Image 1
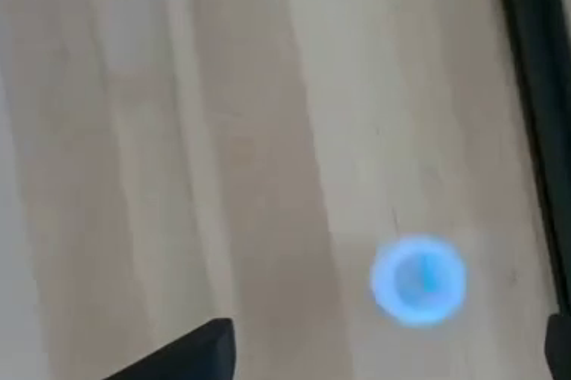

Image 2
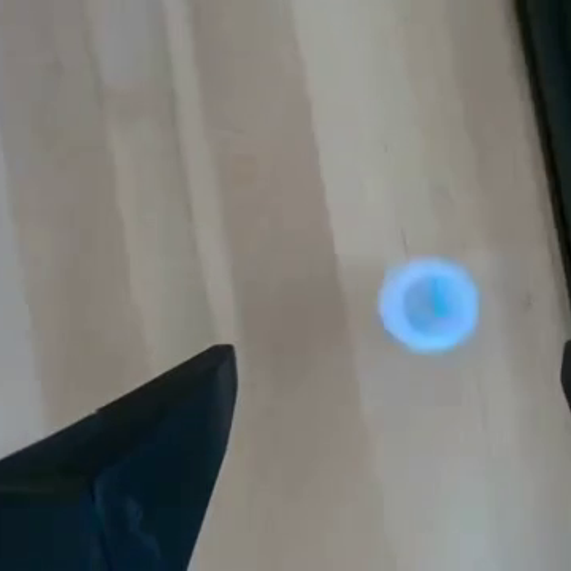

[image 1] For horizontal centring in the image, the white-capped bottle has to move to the left.
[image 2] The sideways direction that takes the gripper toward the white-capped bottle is right.
